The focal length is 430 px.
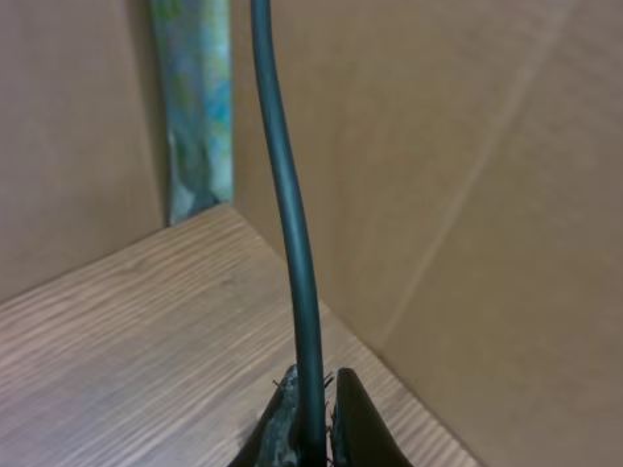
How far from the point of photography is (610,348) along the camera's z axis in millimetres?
192

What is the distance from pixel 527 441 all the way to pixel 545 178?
184 millimetres

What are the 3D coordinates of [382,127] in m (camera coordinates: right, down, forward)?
(0.041, -0.061, 0.242)

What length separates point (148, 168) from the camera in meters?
0.374

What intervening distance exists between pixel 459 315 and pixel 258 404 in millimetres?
163

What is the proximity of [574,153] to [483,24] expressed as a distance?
2.54 inches

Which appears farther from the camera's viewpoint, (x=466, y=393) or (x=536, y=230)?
(x=466, y=393)

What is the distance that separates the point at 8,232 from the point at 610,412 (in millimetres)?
399

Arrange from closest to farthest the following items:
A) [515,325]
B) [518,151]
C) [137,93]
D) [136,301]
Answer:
[518,151] < [515,325] < [137,93] < [136,301]

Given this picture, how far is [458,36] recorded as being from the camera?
0.597 ft

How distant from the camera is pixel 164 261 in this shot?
0.392 meters

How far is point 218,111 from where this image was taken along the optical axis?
1.254 feet

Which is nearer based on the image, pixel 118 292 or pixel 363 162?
pixel 363 162

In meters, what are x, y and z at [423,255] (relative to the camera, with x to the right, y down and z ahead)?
(0.070, 0.013, 0.264)

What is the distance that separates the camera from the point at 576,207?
17.5 centimetres

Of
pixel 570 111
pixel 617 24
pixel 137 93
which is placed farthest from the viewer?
pixel 137 93

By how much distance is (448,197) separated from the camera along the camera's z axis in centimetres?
22.8

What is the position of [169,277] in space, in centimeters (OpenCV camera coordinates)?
(-12.4, 3.9, 38.3)

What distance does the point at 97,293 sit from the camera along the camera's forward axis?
36.6 centimetres

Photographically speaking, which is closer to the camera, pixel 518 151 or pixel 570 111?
pixel 570 111

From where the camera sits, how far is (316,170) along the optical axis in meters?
0.313

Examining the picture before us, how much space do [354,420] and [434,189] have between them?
18.3 cm

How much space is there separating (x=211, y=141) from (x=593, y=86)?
1.069ft
